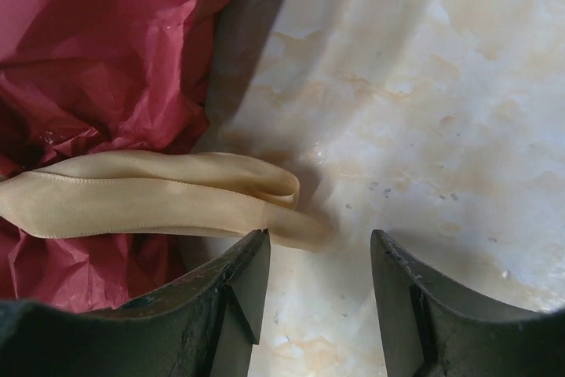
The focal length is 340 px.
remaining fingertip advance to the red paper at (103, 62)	0.7 inches
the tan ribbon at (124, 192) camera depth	5.1 inches
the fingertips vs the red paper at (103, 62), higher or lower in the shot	lower
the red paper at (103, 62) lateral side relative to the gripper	left
